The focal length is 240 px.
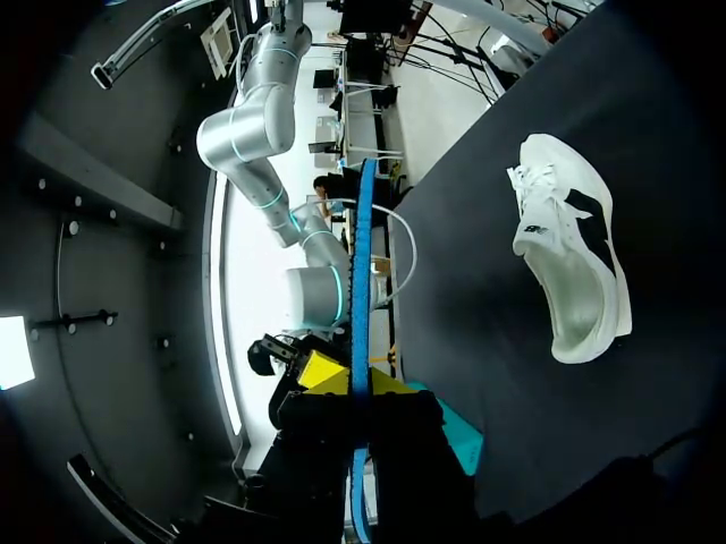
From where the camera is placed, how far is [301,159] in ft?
10.733

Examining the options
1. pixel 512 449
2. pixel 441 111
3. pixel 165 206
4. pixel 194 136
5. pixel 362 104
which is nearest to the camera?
pixel 512 449

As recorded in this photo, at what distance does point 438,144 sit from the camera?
6.205 ft

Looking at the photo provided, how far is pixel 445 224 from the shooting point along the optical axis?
58.9 cm

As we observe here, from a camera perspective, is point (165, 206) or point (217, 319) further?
point (217, 319)

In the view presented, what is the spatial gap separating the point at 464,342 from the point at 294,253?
2.950m

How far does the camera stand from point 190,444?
2192mm

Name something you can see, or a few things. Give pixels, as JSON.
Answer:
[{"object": "insole", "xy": [361, 285]}]

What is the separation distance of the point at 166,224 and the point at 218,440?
3108 mm

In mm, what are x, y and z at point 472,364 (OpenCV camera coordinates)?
(253, 197, 478)

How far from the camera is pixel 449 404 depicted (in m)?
0.562

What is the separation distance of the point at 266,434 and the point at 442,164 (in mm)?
4157

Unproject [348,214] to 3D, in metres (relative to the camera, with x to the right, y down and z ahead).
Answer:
(-0.141, -0.731, 2.709)

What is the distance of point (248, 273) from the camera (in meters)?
3.085

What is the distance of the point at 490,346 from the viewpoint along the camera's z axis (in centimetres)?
41.8

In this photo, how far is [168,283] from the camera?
8.052 feet

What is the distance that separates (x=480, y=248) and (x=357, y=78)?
14.748 ft

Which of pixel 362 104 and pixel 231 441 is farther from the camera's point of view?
pixel 362 104
